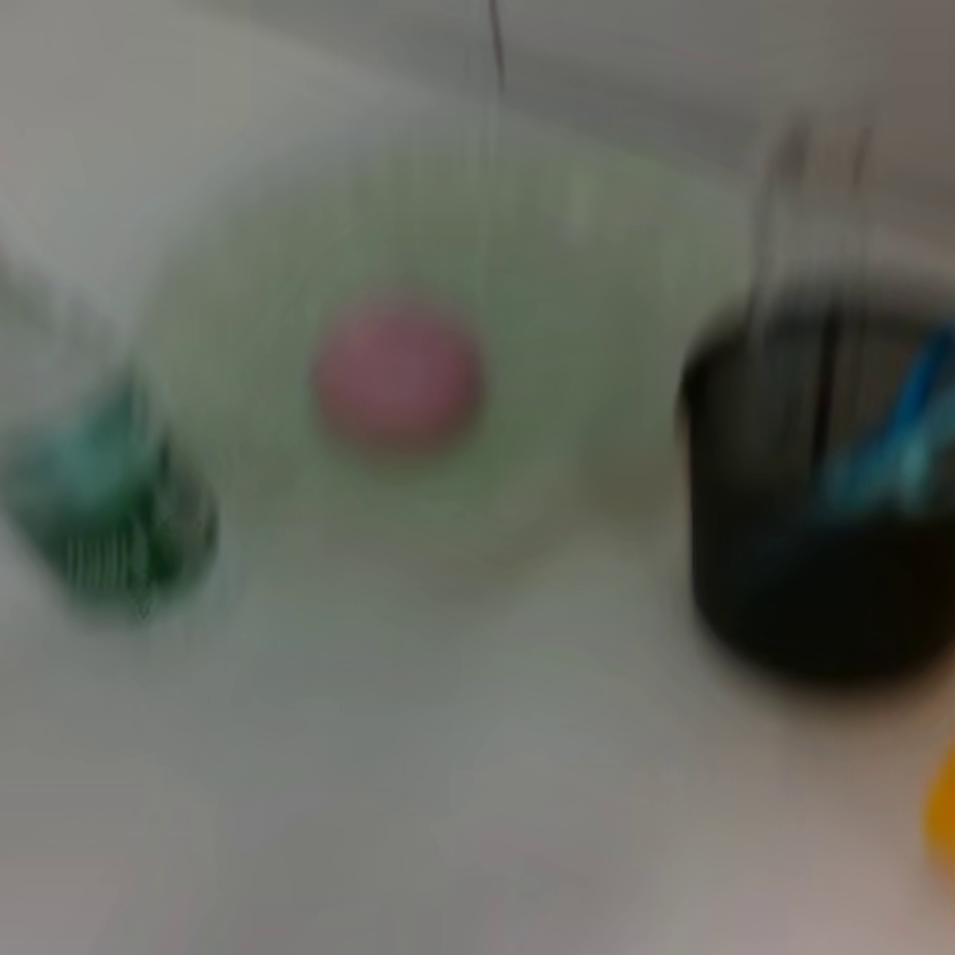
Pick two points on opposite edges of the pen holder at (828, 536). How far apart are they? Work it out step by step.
Real size: about 11.2 cm
Opposite edges: (847, 291), (847, 681)
Apparent size = 681 - 291 = 390 px
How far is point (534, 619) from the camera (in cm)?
39.0
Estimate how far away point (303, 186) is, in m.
0.57
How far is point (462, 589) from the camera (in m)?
0.40
